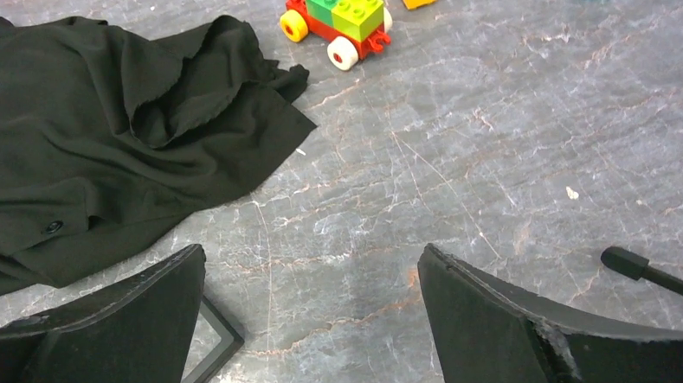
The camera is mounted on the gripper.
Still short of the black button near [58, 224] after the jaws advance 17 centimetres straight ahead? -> No.
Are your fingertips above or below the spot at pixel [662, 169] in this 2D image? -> Below.
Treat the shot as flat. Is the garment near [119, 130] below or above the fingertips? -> Above.
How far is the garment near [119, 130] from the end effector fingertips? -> Around 25.3 centimetres.
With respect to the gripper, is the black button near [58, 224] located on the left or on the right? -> Left.
